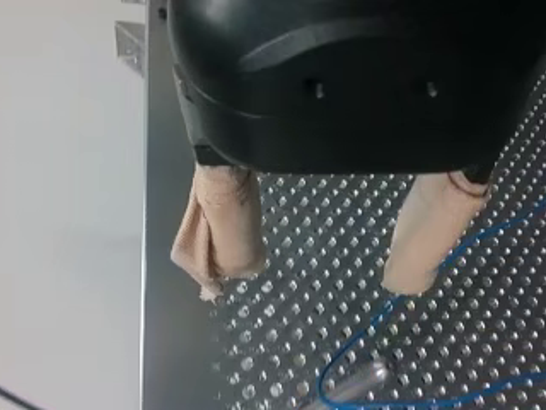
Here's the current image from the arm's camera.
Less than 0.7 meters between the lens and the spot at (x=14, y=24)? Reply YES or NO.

YES

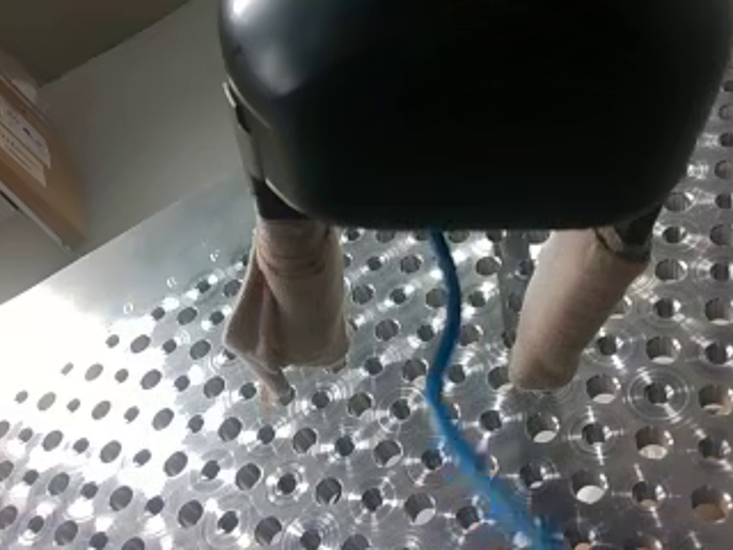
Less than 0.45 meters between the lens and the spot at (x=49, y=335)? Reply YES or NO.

YES

